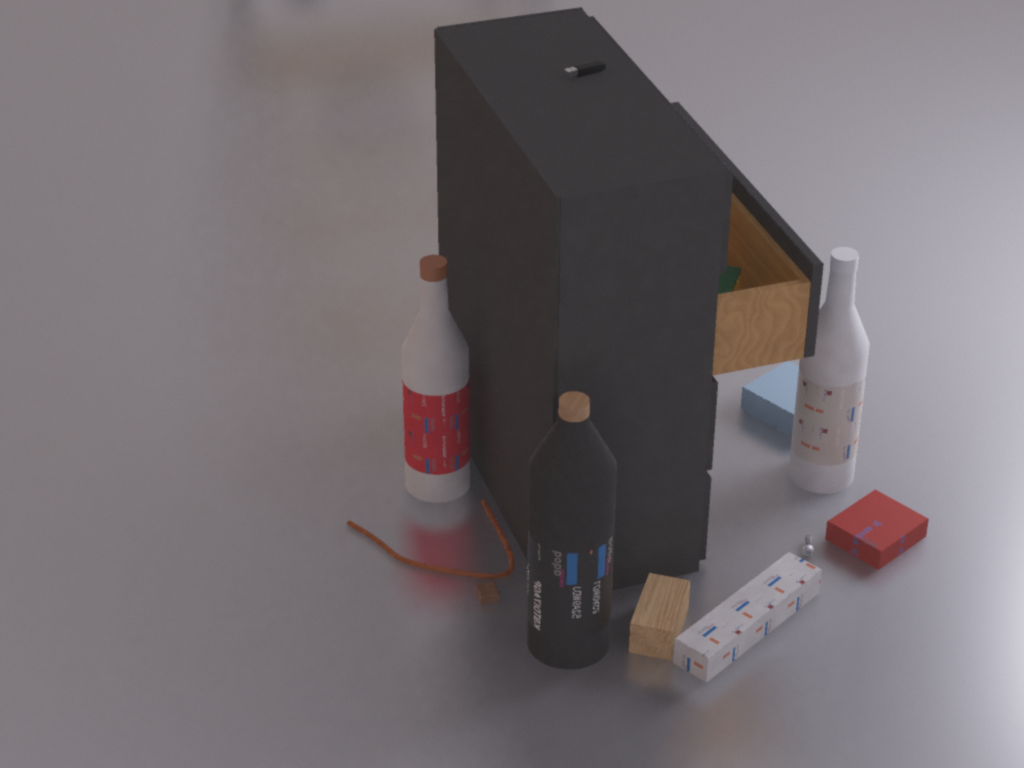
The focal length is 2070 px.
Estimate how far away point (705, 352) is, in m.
2.127
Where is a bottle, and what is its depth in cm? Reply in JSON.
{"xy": [831, 387], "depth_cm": 232.8}
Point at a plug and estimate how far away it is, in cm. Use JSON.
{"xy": [586, 68], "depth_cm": 217.9}
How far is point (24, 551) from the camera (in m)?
2.319
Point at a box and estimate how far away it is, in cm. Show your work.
Location: (876, 529)
Opposite edges: (844, 510), (909, 547)
Apparent span = √((909 - 844)² + (547 - 510)²) = 75 px
True span ≈ 8.3 cm
Depth = focal length × true span / apparent span = 2070 × 8.3 / 75 = 229.1 cm
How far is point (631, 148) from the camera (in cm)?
205.0
